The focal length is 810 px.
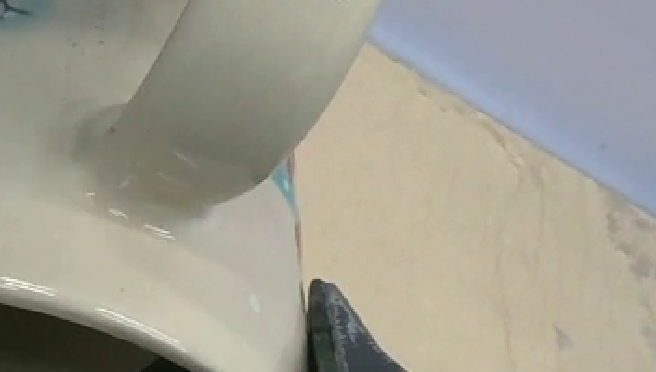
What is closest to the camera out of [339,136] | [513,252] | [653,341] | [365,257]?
[365,257]

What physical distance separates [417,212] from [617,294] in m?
0.19

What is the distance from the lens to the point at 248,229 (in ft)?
0.36

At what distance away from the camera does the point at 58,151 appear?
98 millimetres

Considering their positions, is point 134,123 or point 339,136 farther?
point 339,136

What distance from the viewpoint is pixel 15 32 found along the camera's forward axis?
11.4 centimetres

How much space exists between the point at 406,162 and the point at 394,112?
0.137 feet

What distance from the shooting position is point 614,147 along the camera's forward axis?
0.68 meters

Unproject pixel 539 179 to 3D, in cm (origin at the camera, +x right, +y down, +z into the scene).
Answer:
(15.4, -0.5, 59.9)

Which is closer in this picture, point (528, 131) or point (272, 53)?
point (272, 53)

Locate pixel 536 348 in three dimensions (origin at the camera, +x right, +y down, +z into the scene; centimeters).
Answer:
(12.1, 9.5, 47.6)

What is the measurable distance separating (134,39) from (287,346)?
0.05 meters

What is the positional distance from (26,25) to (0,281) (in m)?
0.05

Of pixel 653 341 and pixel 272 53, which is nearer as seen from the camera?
pixel 272 53

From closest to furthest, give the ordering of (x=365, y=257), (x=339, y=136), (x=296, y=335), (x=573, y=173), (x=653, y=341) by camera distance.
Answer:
(x=296, y=335), (x=365, y=257), (x=339, y=136), (x=653, y=341), (x=573, y=173)

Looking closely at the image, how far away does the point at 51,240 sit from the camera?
0.09m

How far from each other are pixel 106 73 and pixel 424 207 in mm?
386

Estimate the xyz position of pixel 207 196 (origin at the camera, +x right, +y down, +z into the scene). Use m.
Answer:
(-0.015, 0.001, 0.099)

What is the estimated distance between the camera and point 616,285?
58.0cm

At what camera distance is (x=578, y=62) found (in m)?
0.62

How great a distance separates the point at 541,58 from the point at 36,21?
1.777 ft

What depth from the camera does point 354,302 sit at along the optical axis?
400mm

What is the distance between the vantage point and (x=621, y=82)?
633mm
